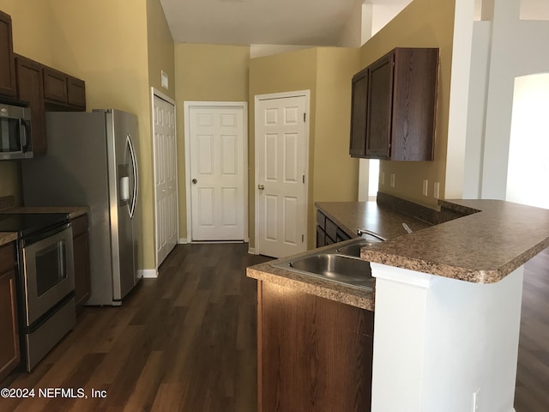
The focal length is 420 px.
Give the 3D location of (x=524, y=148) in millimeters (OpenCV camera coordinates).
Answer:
(4434, -1012, 7453)

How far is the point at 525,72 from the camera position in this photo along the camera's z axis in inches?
164

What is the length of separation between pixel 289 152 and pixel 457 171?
2.74 meters

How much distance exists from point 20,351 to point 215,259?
2.97 m

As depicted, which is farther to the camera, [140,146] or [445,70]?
[140,146]

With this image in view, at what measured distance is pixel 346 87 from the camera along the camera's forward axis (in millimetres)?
4961

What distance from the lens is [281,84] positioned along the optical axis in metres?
5.23

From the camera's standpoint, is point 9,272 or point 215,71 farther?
point 215,71

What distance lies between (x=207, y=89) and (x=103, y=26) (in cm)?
195

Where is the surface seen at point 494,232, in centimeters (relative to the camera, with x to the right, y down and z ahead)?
(80, 10, 153)

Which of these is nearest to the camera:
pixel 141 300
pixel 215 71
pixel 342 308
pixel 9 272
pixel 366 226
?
pixel 342 308

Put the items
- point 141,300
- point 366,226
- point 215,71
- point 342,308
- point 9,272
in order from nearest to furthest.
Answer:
1. point 342,308
2. point 9,272
3. point 366,226
4. point 141,300
5. point 215,71

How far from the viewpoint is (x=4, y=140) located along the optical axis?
289cm

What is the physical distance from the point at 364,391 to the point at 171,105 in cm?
501

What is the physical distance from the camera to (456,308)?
4.44 ft

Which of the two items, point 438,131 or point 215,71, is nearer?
point 438,131

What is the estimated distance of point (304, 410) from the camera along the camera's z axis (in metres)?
1.65

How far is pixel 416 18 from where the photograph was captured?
10.5ft

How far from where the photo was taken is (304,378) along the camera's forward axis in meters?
1.64

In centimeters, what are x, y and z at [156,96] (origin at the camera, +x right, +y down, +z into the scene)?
(-136, -126, 483)

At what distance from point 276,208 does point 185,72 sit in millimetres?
2395

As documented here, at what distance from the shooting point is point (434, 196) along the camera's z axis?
298 centimetres

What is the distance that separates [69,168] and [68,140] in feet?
0.79
